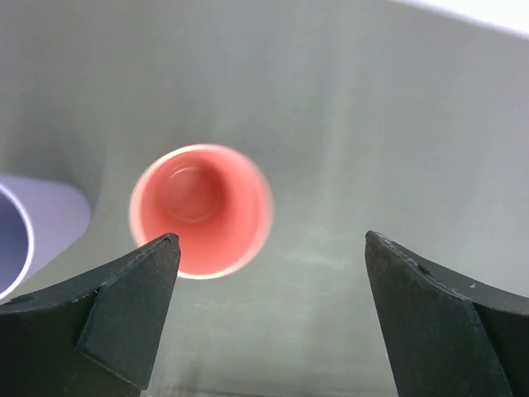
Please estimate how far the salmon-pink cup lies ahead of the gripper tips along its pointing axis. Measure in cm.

The remaining forward travel before the fingers are even with the salmon-pink cup is 13.1 centimetres.

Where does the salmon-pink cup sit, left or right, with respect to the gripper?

Aligning the TCP with the salmon-pink cup requires a shift to the left.

